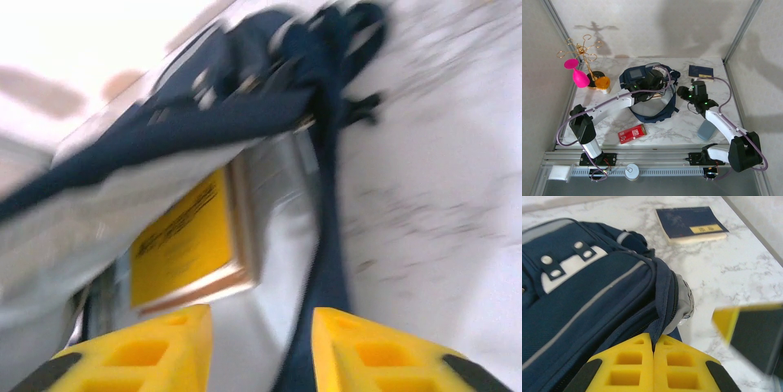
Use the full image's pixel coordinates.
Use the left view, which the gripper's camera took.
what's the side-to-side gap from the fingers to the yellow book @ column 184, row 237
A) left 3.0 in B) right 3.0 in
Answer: A
